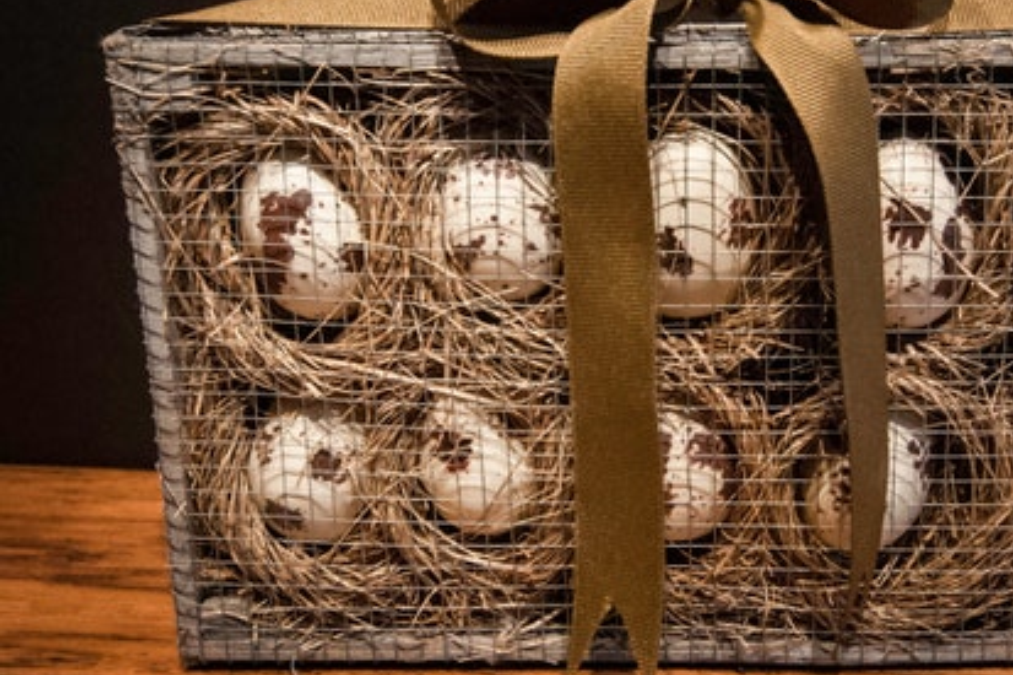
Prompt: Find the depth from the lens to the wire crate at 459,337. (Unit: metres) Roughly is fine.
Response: The camera is 0.41 m from the wire crate at 459,337.

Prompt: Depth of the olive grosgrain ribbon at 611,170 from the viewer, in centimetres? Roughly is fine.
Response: I'd estimate 38 cm.

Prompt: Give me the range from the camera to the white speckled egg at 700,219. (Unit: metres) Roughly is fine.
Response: I'd estimate 0.40 m.

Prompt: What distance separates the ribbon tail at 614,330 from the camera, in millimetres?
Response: 390 mm or so.

